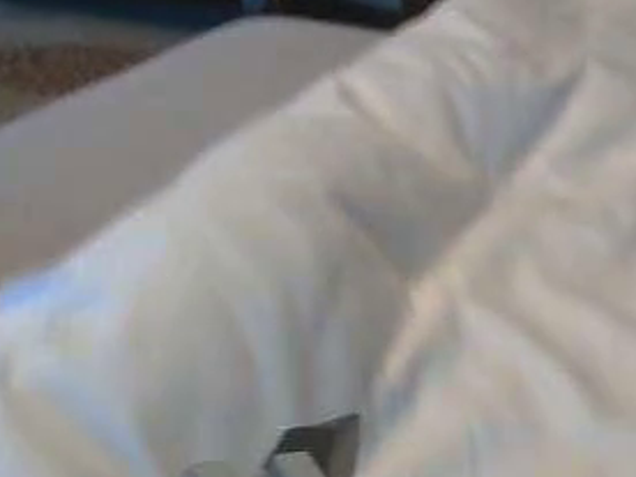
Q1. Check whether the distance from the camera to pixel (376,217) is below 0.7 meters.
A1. Yep.

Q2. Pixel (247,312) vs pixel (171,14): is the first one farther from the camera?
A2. Nope.

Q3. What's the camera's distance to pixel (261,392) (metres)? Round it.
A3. Its depth is about 0.30 meters.

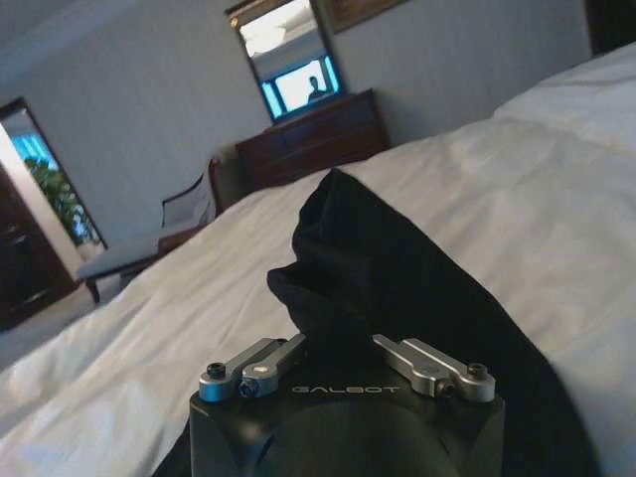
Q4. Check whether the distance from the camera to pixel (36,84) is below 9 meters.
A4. Yep.

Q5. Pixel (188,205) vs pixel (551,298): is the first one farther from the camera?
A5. Yep.

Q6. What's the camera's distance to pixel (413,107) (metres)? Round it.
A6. Its depth is about 3.23 meters.

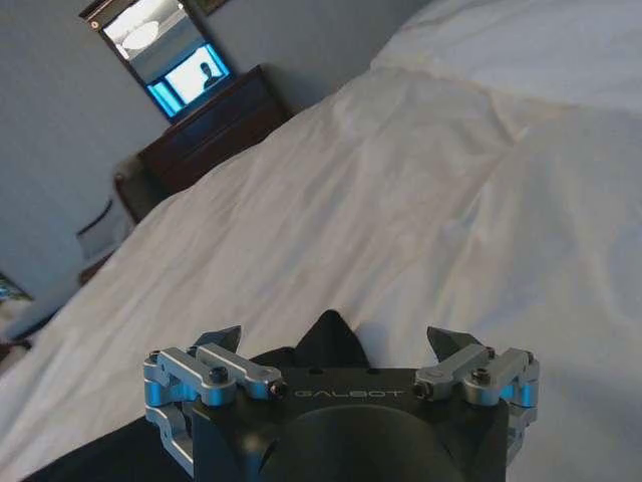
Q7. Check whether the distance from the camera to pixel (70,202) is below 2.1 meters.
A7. Nope.

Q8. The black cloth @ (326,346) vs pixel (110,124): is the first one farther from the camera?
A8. Nope.

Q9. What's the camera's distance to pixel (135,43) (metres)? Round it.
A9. Its depth is about 3.04 meters.

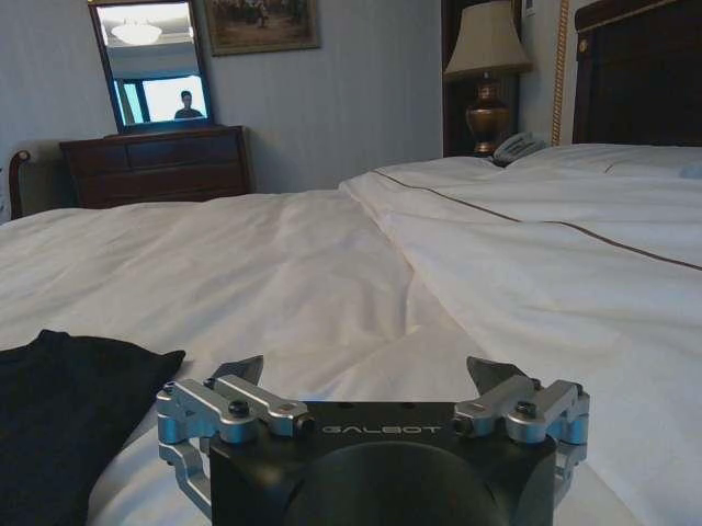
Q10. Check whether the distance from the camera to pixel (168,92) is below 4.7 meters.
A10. Yep.

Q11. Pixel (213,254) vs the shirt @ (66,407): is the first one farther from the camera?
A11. Yep.

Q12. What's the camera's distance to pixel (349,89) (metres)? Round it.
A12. Its depth is about 3.32 meters.

